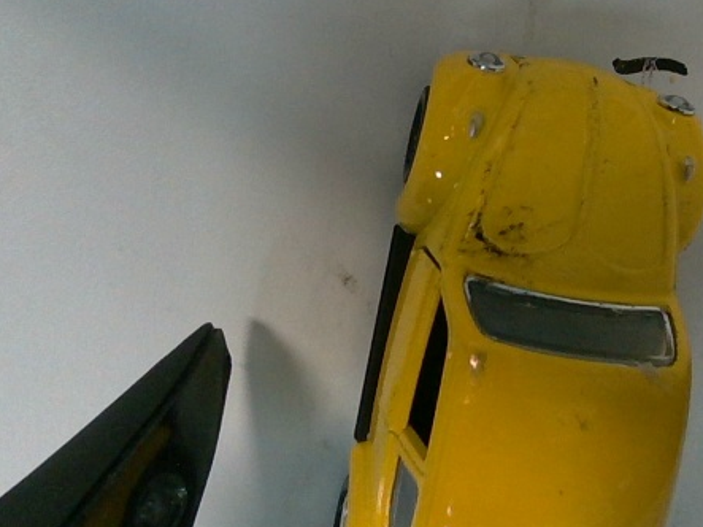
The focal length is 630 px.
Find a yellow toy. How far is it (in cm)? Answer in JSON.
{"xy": [521, 419], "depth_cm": 7.5}
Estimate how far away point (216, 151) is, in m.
0.105
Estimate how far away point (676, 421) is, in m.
0.078
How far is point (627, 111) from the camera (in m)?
0.087
